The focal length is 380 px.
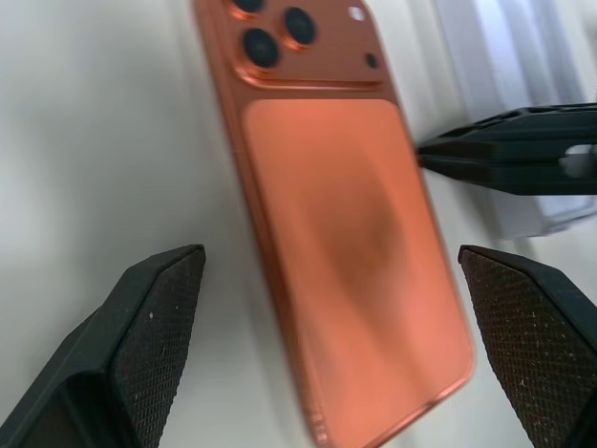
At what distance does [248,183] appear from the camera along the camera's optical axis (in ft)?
0.32

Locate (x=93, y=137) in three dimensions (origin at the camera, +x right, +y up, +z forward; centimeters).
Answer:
(-5.0, 2.1, 9.0)

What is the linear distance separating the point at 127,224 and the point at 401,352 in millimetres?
86

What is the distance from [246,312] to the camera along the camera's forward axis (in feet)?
0.34

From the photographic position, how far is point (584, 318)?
0.202 feet

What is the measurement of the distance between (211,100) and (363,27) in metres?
0.07

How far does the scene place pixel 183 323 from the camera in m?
0.08

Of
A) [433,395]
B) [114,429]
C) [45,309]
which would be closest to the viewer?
[114,429]

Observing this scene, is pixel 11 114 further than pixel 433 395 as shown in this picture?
No

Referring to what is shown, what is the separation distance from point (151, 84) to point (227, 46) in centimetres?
2.3

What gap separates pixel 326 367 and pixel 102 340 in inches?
2.28

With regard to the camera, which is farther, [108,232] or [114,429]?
[108,232]

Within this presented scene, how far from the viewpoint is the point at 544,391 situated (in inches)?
2.67

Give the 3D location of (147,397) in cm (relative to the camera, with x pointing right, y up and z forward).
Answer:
(-2.7, -3.1, 6.6)

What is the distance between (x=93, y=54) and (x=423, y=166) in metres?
0.13

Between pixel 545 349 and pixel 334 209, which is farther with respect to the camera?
pixel 334 209

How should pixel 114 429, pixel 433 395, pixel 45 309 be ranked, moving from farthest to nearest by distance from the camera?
pixel 433 395 > pixel 45 309 > pixel 114 429

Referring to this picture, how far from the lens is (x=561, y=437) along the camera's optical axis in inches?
2.46

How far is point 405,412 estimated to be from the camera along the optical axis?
0.11 metres

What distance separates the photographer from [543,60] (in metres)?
0.22

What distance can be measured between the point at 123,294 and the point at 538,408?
0.08 m

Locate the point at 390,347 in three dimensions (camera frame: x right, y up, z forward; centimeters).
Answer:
(2.7, -3.7, 11.2)

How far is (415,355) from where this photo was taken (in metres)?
0.12
